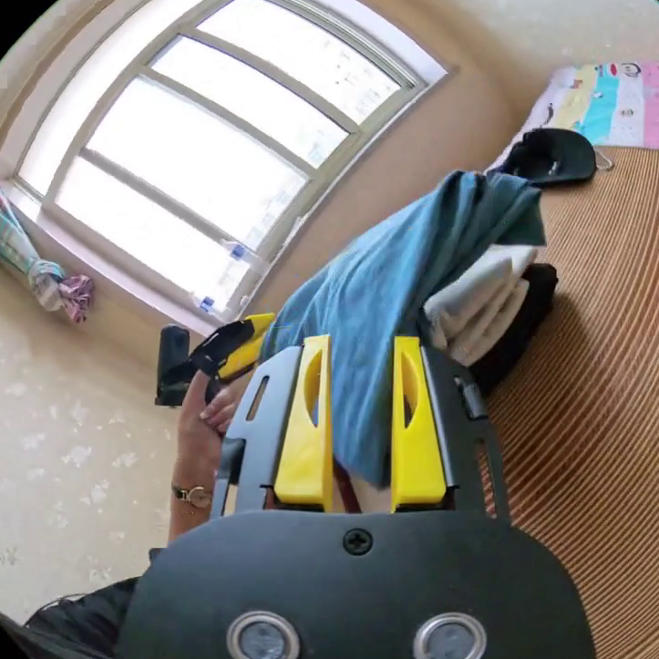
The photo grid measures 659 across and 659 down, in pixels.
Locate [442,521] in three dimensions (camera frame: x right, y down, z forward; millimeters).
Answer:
(23, 41, 41)

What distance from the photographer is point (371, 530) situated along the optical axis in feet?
0.14

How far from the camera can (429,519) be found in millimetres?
43

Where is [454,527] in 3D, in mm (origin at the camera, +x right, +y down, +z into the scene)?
(26, 42, 40)

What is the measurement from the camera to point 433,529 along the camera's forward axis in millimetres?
40

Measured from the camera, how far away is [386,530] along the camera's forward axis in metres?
0.04

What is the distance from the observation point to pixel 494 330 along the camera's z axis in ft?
0.87

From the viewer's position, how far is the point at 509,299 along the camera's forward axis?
261mm

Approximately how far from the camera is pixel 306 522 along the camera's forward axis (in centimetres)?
4.5

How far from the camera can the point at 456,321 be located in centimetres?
25.2

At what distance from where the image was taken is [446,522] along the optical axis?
4.1 cm

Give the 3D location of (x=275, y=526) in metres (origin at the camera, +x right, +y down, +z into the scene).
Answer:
(-0.013, 0.042, 0.045)
